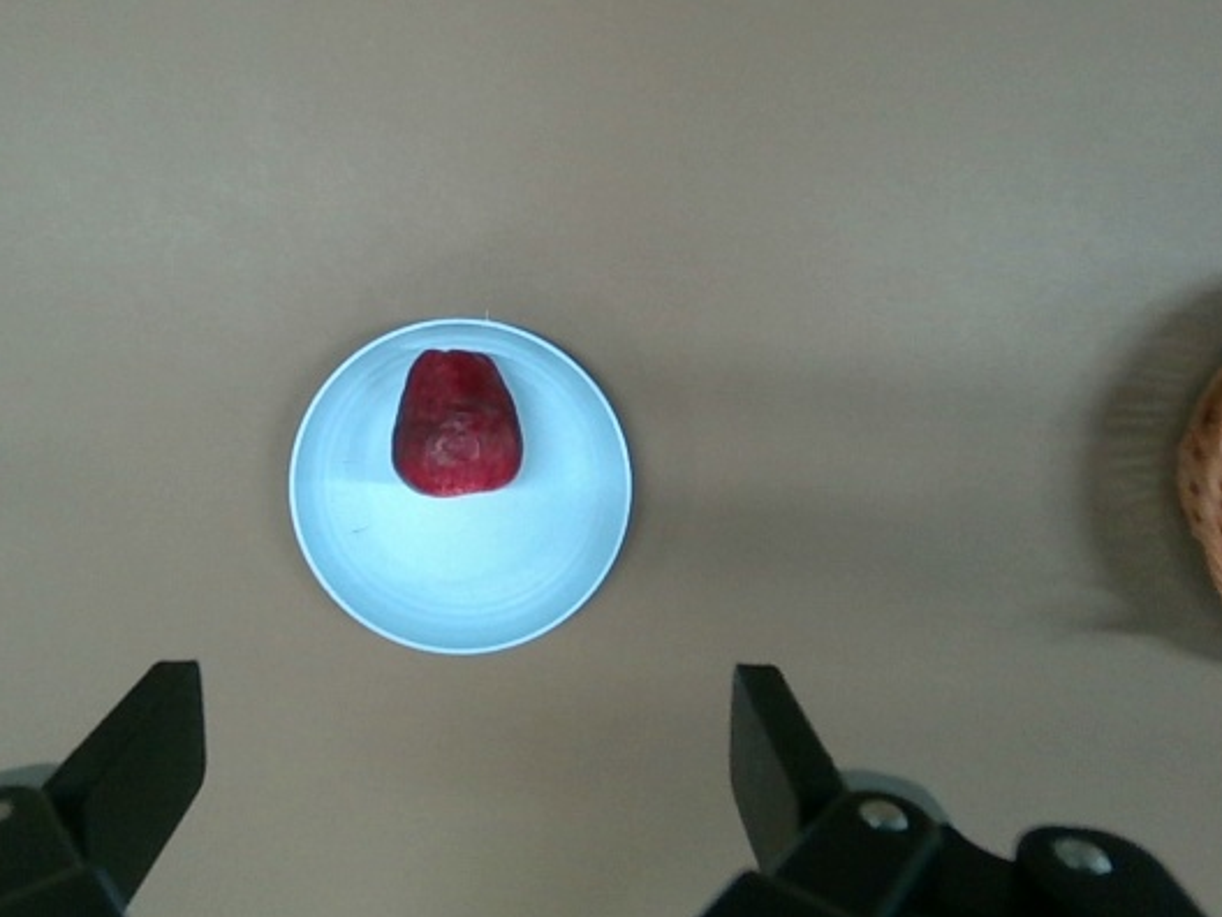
Does the width of the apple exceed 3.8 cm?
=> Yes.
What's the range from the camera to the apple? (in centimetres)
=> Somewhere near 46.3 cm.
